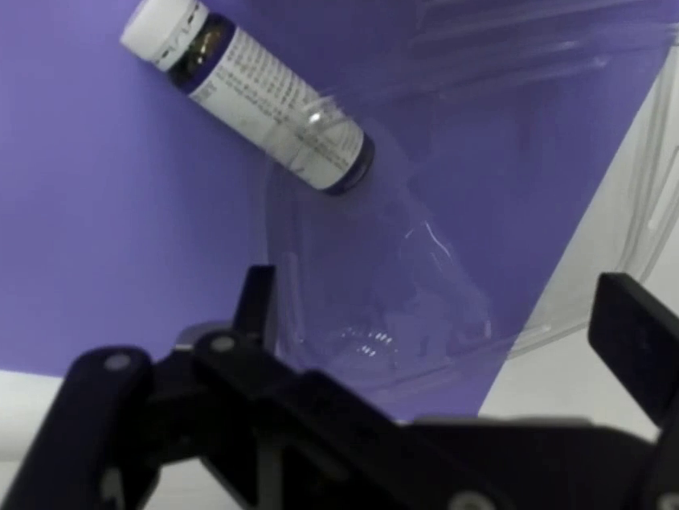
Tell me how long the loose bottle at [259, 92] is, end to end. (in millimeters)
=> 80 mm end to end.
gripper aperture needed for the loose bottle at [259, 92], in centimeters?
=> Somewhere near 2.4 cm.
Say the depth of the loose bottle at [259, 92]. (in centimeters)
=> 16.5 cm or so.
